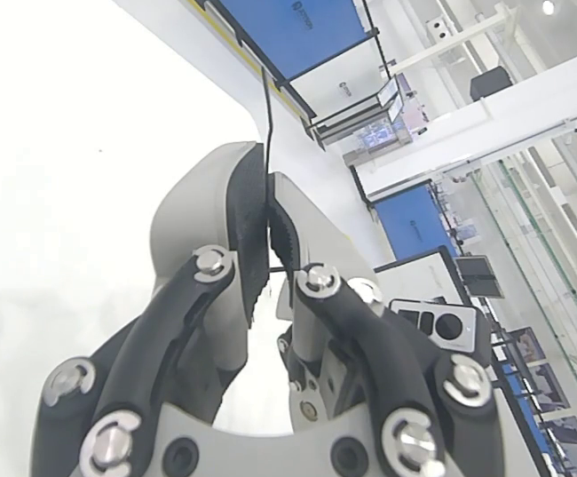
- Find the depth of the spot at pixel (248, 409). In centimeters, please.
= 41.0
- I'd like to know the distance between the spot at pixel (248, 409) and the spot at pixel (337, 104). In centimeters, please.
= 378.2
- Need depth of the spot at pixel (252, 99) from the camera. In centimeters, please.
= 268.3
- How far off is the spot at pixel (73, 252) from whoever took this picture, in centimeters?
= 27.3
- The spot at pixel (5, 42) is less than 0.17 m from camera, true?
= no
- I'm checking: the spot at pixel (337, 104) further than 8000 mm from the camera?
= no
